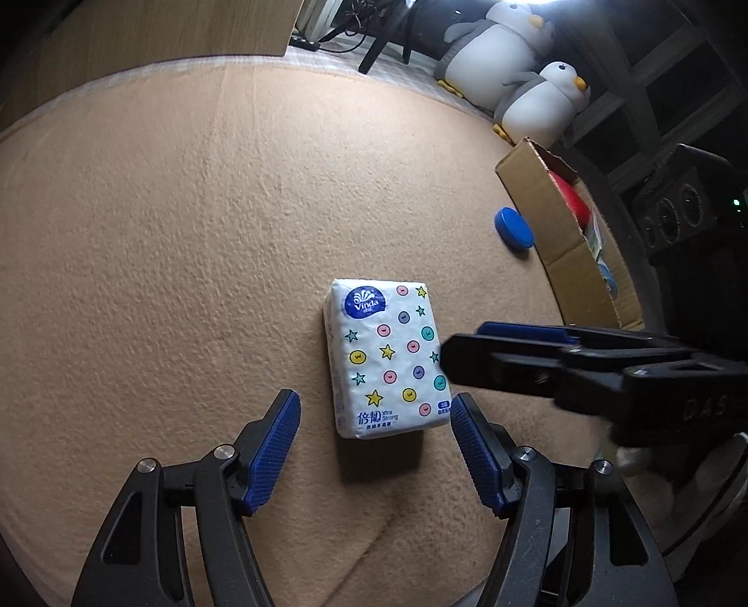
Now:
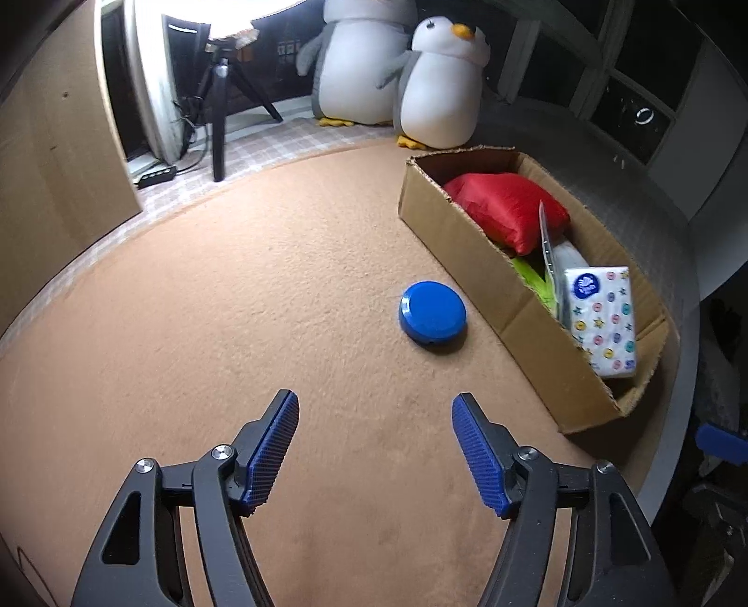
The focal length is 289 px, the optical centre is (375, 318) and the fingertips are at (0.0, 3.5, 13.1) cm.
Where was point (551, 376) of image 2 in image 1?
[578, 299]
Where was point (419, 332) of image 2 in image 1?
[511, 234]
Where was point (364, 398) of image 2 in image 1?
[474, 252]
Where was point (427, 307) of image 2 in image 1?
[514, 223]
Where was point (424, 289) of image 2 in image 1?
[512, 213]
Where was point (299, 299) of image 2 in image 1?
[434, 174]
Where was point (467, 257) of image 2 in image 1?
[543, 209]
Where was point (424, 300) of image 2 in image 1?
[512, 219]
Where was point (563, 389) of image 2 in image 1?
[585, 309]
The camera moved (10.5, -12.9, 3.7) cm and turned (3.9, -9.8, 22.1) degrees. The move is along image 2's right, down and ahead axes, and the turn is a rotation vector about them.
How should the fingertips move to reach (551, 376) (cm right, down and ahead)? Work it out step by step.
In image 1: (578, 299)
Lens distortion: too large to triangulate
Estimated depth ≈ 17.2 cm
Right of the camera ≈ 12.4 cm
Down from the camera ≈ 4.1 cm
Offset = (right, down, depth) - fingertips = (12.4, 4.1, 17.2) - (0.0, 3.5, 13.1) = (12.4, 0.6, 4.1) cm
If I closed now, would that point be between the fingertips? no
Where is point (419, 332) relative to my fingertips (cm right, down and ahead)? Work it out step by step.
In image 1: (511, 234)
Lens distortion: too large to triangulate
Estimated depth ≈ 19.8 cm
Right of the camera = (x - centre x) * depth / focal length = (419 - 375) * 19.8 / 289 = 3.0 cm
Down from the camera = (y - centre y) * depth / focal length = (332 - 318) * 19.8 / 289 = 1.0 cm
Offset = (right, down, depth) - fingertips = (3.0, 1.0, 19.8) - (0.0, 3.5, 13.1) = (3.0, -2.5, 6.7) cm
If I closed now, would that point be between the fingertips? no
